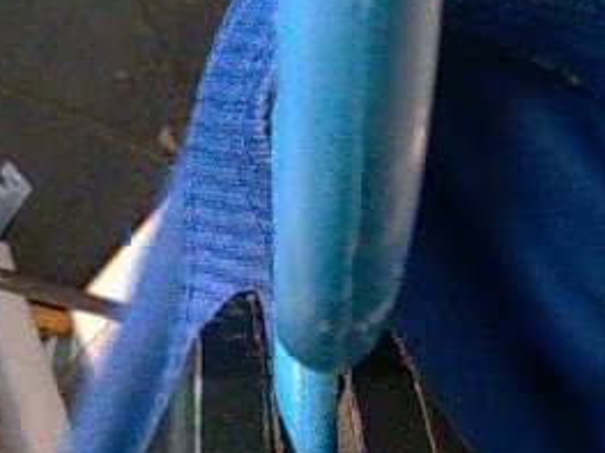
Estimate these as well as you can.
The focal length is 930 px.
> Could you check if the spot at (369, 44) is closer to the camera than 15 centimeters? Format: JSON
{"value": true}
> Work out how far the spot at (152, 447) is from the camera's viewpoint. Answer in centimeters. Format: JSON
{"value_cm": 8}
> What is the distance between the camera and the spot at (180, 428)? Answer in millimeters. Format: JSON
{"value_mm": 77}
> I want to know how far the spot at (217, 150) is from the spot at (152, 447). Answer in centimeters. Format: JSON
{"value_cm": 4}
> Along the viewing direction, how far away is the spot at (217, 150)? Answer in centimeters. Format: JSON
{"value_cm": 11}
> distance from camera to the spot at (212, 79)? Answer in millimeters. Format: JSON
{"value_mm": 116}
